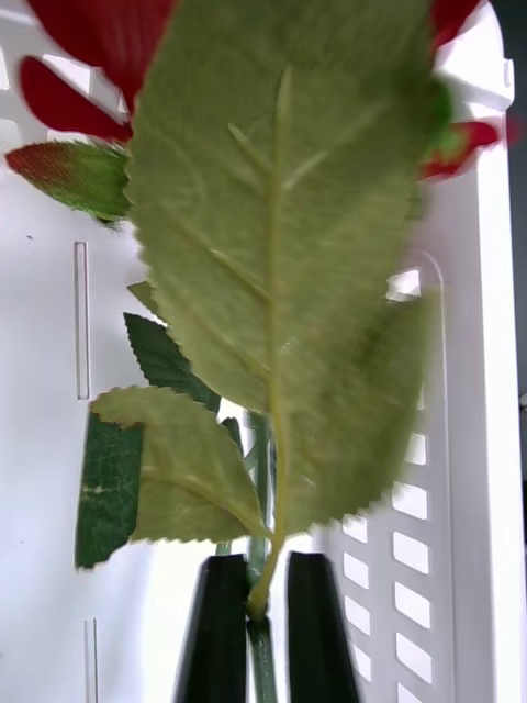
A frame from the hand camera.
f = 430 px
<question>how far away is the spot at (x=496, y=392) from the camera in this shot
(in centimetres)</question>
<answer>Around 17 cm</answer>
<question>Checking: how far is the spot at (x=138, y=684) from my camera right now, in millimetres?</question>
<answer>Around 207 mm</answer>
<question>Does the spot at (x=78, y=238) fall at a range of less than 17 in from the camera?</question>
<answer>Yes</answer>
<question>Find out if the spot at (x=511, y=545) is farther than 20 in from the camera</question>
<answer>No</answer>
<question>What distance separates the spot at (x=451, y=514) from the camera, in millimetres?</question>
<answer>Around 181 mm</answer>
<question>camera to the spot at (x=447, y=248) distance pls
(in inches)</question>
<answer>Around 7 in</answer>
